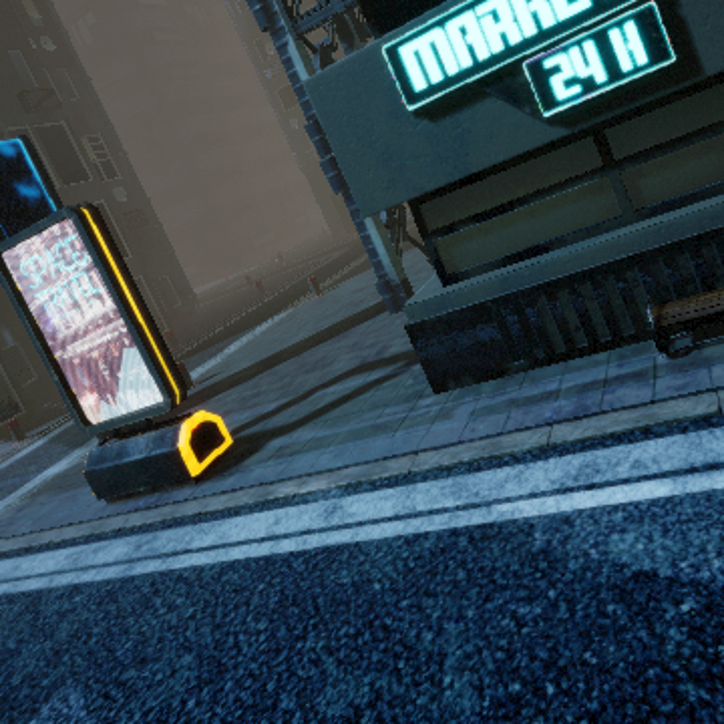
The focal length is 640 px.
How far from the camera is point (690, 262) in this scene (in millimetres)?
5282

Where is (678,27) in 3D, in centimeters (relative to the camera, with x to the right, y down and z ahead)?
(251, -265, 457)

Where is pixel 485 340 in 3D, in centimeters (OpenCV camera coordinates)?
(125, -25, 642)

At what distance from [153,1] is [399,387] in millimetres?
53606

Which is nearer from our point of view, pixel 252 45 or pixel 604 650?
pixel 604 650

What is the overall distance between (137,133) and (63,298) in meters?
43.2

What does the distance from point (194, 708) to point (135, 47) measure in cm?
5332

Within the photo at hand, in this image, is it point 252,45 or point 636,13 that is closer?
point 636,13

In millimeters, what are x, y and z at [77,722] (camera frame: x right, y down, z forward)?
(-1776, 2218, 4668)

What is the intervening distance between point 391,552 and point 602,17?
4.39 m

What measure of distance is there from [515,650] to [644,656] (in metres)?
0.64

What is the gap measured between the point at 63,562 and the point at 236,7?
115 ft

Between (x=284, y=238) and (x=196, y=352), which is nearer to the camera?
(x=196, y=352)

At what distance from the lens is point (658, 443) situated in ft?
14.5

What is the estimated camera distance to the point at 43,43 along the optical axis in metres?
23.9

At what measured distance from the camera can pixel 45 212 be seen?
11.3m

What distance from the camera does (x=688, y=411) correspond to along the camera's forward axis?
4484 millimetres

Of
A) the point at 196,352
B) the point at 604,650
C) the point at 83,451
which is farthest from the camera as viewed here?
the point at 196,352

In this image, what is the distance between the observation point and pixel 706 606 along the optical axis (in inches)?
121

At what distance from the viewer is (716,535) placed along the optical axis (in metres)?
3.41

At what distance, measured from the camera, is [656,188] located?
18.0ft

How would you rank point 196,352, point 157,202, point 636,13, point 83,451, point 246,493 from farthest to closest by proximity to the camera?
point 157,202, point 196,352, point 83,451, point 246,493, point 636,13

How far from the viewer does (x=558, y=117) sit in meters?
5.24
